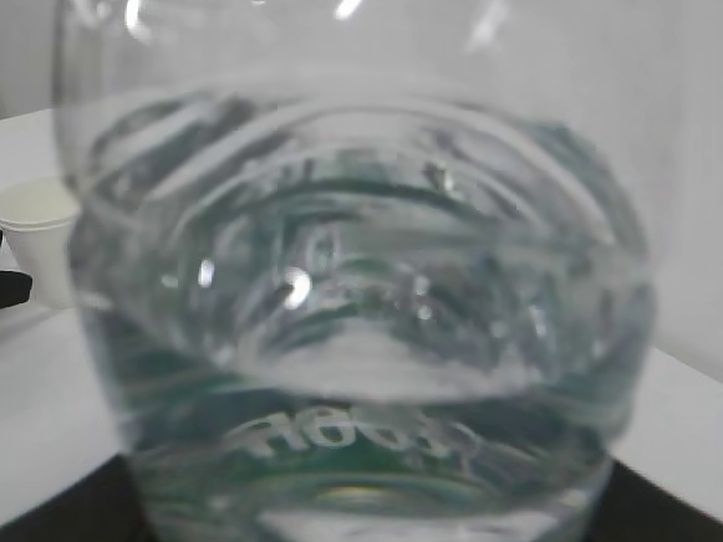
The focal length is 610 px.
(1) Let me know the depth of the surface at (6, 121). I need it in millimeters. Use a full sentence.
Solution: The range from the camera to the surface at (6, 121) is 769 millimeters.
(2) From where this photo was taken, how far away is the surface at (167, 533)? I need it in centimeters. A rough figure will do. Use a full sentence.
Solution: The distance from the camera to the surface at (167, 533) is 7 centimeters.
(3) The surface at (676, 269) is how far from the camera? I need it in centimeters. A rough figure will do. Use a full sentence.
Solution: From the lens, the surface at (676, 269) is about 46 centimeters away.
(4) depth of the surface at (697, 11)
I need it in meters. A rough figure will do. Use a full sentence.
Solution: Measured from the camera, the surface at (697, 11) is 0.37 meters away.
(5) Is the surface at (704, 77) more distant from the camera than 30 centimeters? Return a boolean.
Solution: True
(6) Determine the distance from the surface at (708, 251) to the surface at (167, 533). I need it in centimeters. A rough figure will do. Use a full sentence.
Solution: A string stretched from the surface at (708, 251) to the surface at (167, 533) would measure 46 centimeters.
